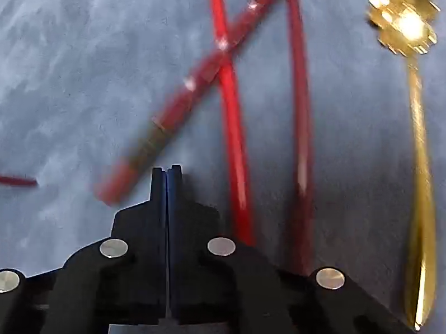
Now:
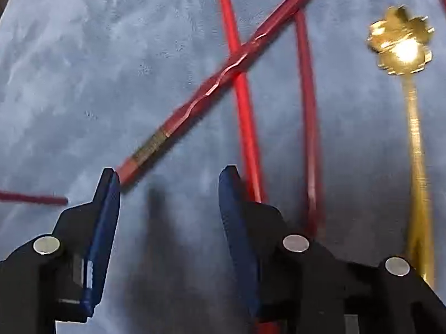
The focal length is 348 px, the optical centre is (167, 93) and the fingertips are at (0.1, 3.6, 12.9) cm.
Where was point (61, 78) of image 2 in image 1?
[36, 53]
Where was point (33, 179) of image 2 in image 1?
[3, 159]
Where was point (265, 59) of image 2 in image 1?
[255, 35]
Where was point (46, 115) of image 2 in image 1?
[18, 92]
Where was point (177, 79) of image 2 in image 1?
[159, 54]
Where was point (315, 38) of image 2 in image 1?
[309, 12]
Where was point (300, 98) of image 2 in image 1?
[291, 77]
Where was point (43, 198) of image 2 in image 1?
[13, 179]
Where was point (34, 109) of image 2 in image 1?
[7, 86]
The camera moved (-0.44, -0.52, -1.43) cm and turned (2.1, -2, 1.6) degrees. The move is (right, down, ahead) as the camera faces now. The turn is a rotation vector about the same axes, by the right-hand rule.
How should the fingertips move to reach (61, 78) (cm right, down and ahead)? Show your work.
Match in image 1: (36, 53)
Lens distortion: too large to triangulate
Depth ≈ 21.6 cm
Right of the camera ≈ -6.8 cm
Down from the camera ≈ -1.0 cm
From the fingertips = (right, down, depth) − fingertips = (-6.8, -1.0, 21.6) − (0.1, 3.6, 12.9) = (-6.9, -4.6, 8.7) cm
Would the fingertips close on that exact spot? no
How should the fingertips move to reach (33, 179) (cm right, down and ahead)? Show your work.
Match in image 1: (3, 159)
Lens distortion: too large to triangulate
Depth ≈ 19.5 cm
Right of the camera ≈ -8.1 cm
Down from the camera ≈ 5.2 cm
From the fingertips = (right, down, depth) − fingertips = (-8.1, 5.2, 19.5) − (0.1, 3.6, 12.9) = (-8.2, 1.6, 6.6) cm
Would the fingertips close on that exact spot? no
